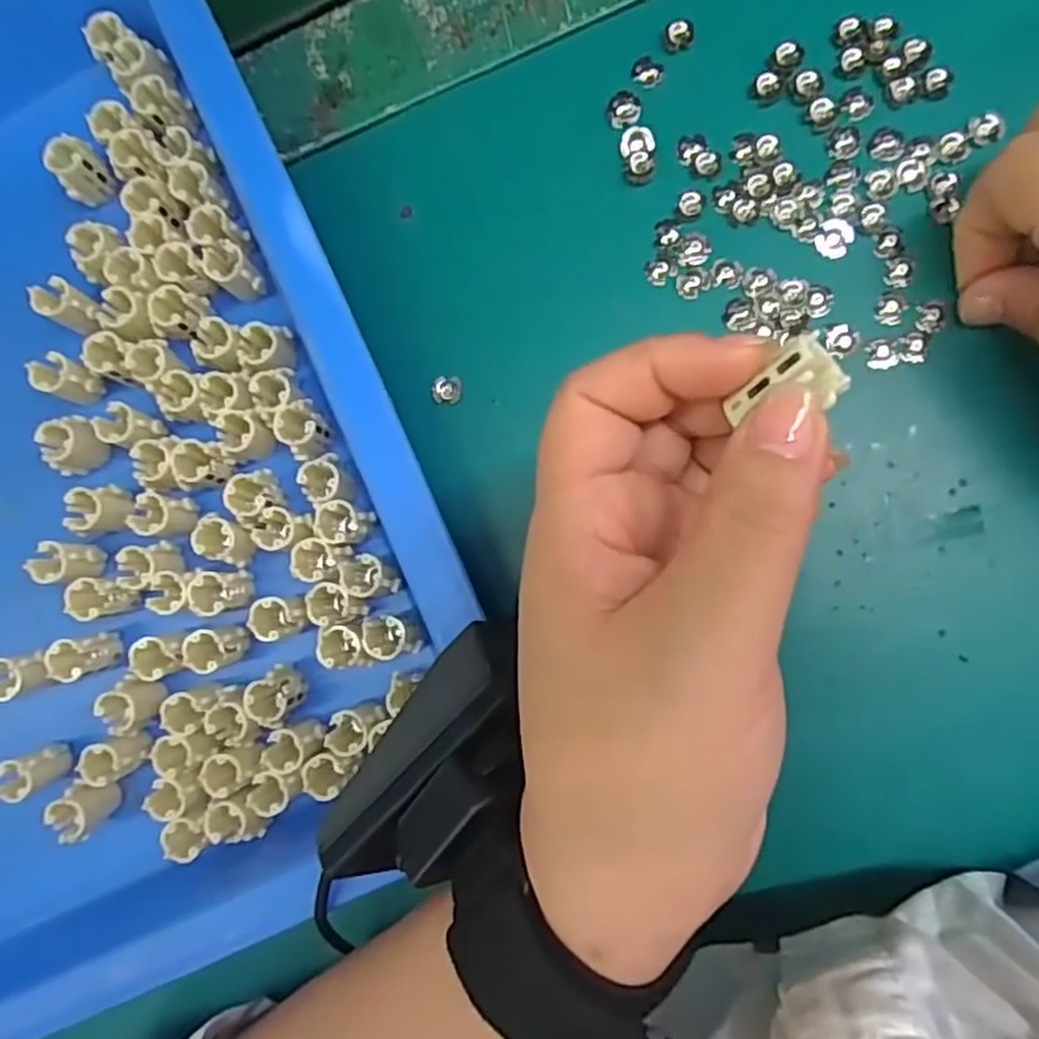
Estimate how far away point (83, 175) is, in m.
0.26
